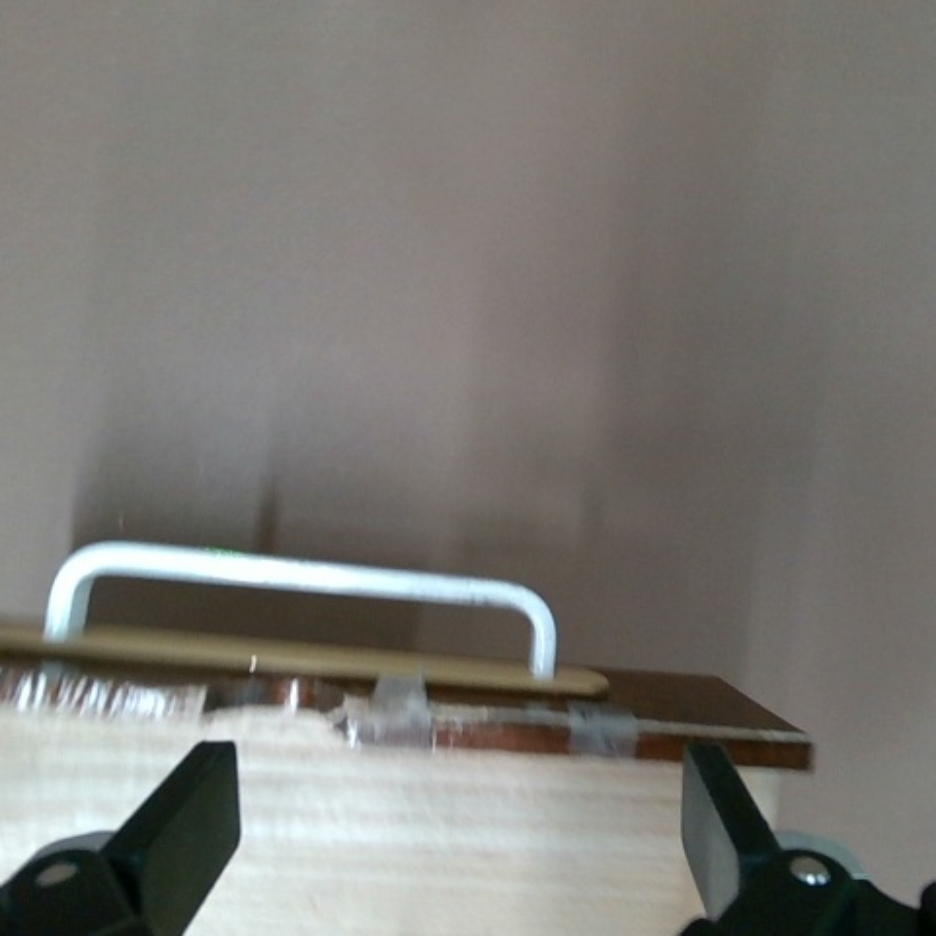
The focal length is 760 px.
The separation between the fingertips and the tray near (348, 819) measures 0.150 meters.
